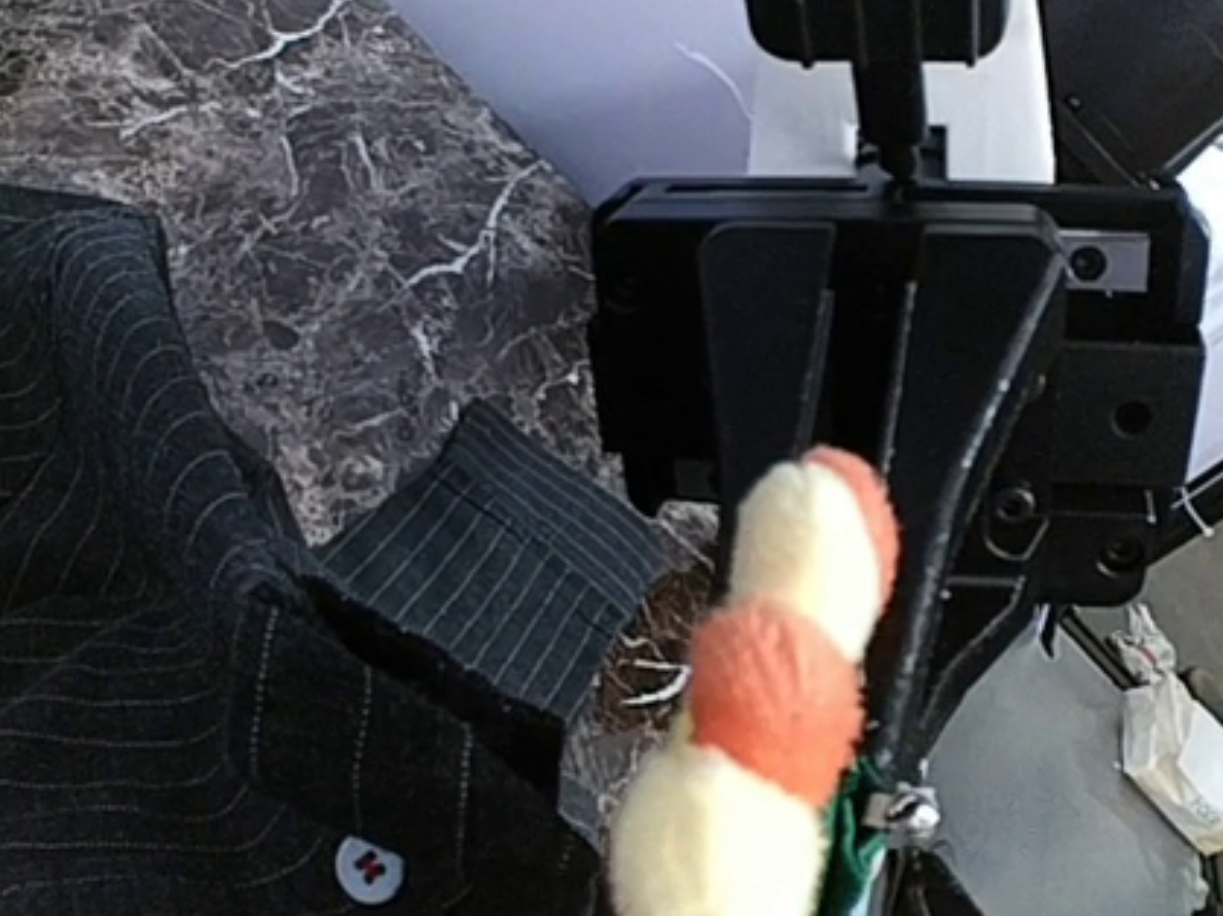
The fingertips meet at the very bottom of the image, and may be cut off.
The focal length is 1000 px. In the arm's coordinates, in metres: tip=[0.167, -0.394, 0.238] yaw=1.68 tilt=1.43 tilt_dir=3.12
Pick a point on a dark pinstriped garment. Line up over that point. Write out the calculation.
Dark pinstriped garment: pixel (100, 719)
Where the gripper would land: (733, 909)
Offset right in the picture ≈ -0.055 m
Offset up in the picture ≈ 0.079 m
Picture right, in the arm's axes = (cos(yaw), sin(yaw)) = (cos(1.68), sin(1.68)) = (-0.109, 0.994)
Picture up, in the arm's axes = (-sin(yaw), cos(yaw)) = (-0.994, -0.109)
Move = offset right × picture right + offset up × picture up = -0.055 × (-0.109, 0.994) + 0.079 × (-0.994, -0.109) = (-0.073, -0.063) m
New position = tip + move = (0.167, -0.394) + (-0.073, -0.063) = (0.094, -0.457) m
Length of the move = √((-0.073)² + (-0.063)²) = 0.096 m
Lined up before moving (within 0.02 m)? 0.096 ≥ 0.02, so no
